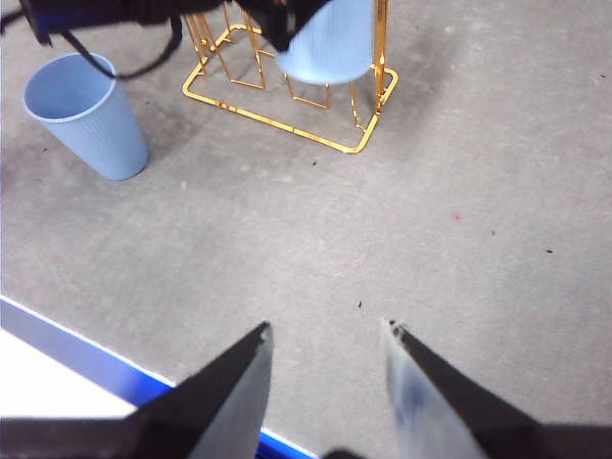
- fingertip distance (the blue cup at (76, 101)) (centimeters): 44.0
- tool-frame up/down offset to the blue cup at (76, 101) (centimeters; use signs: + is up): 3.8
